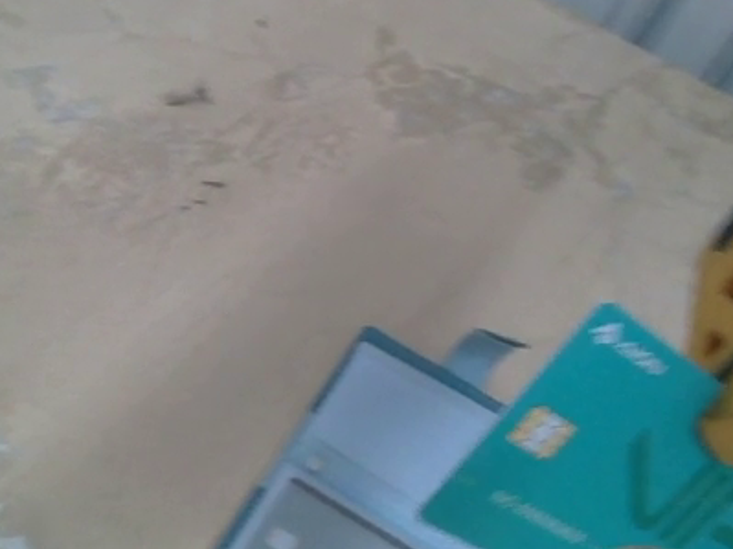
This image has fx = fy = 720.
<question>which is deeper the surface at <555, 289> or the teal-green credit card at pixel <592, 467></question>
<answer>the surface at <555, 289></answer>
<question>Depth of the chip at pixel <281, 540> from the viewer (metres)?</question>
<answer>0.274 metres</answer>
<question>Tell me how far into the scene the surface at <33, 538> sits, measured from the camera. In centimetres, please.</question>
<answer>25.3 centimetres</answer>
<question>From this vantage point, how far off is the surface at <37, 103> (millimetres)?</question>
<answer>397 millimetres</answer>
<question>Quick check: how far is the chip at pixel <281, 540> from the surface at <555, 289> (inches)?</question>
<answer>8.5 inches</answer>
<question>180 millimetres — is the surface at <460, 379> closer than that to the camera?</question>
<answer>no</answer>
